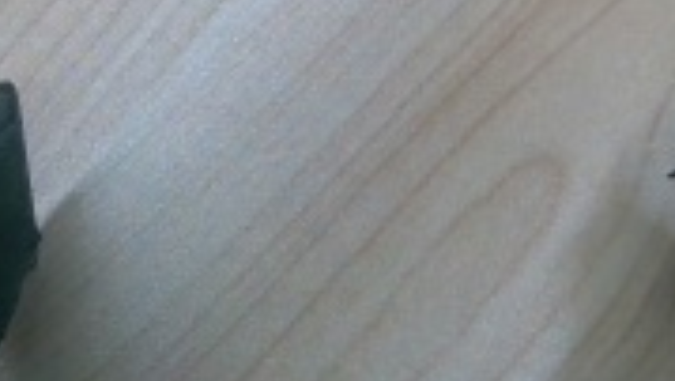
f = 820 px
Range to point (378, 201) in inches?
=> 4.1
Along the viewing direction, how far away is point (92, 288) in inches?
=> 3.9
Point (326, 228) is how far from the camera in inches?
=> 4.0
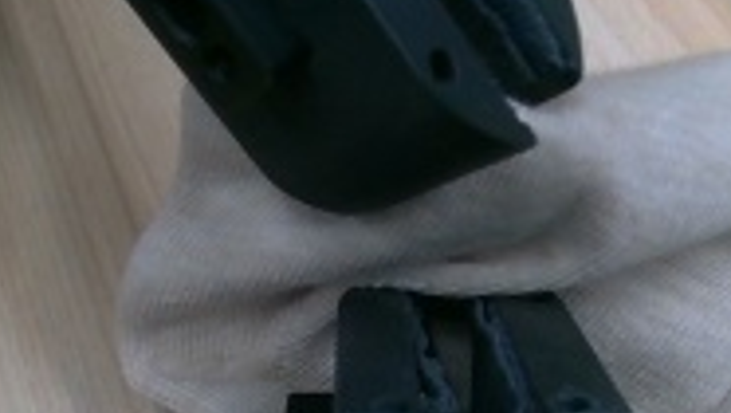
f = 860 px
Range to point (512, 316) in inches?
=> 3.2
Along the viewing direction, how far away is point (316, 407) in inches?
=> 3.3
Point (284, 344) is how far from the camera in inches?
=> 3.5
